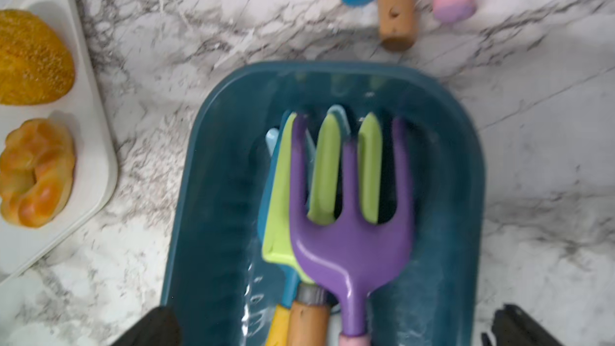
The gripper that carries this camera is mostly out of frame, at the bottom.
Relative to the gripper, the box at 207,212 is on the left.
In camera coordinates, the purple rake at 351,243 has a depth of 0.185 m.
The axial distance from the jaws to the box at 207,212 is 0.109 m.
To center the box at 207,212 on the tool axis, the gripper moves 0.084 m to the left and 0.046 m down.
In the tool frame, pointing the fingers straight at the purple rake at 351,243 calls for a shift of 0.009 m to the right and 0.042 m down.
